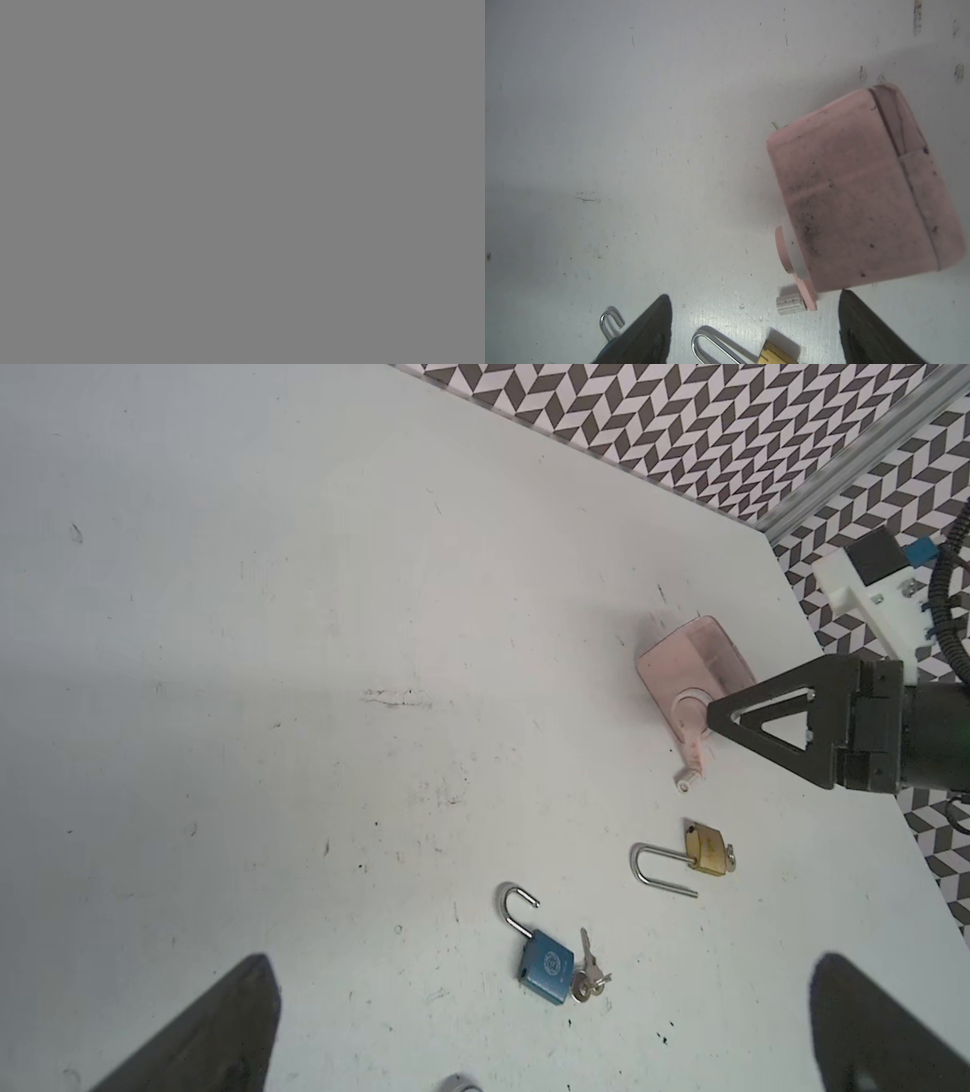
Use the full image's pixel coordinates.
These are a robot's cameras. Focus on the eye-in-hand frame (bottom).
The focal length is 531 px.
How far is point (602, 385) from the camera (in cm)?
53.2
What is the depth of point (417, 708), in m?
0.301
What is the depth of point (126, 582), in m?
0.243
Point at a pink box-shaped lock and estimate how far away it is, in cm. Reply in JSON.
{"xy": [696, 664], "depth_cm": 40.4}
